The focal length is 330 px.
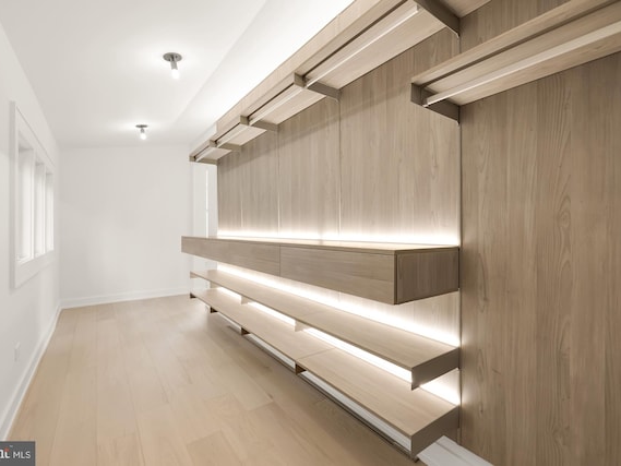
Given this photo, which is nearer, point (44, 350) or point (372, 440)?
point (372, 440)

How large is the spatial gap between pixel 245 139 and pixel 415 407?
8.58ft

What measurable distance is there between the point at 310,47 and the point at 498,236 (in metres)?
1.78

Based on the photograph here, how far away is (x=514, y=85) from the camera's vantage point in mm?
1306

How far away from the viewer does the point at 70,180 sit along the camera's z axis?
4920 millimetres

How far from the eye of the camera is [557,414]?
1.23m

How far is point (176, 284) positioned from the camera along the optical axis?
5668mm

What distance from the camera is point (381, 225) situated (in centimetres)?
189

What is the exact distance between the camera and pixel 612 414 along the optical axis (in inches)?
43.0

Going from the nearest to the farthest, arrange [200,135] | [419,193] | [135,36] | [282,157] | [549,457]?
1. [549,457]
2. [419,193]
3. [135,36]
4. [282,157]
5. [200,135]

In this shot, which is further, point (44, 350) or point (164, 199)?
point (164, 199)

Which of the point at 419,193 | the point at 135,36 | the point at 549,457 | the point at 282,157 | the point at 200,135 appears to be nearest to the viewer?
the point at 549,457

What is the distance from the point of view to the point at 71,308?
4.79 m

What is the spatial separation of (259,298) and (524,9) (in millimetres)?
2290

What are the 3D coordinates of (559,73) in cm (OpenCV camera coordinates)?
(89, -57, 120)

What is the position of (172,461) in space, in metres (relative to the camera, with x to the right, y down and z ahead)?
(-0.66, 1.10, 1.60)

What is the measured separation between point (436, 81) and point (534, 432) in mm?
1395

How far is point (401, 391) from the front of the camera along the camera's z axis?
1.65 meters

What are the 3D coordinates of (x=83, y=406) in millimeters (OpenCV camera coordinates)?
(-1431, 1093, 2097)

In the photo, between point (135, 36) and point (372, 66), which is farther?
point (135, 36)

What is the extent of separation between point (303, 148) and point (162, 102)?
1.90 metres

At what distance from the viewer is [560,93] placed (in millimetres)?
1198

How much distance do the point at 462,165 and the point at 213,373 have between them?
88.0 inches
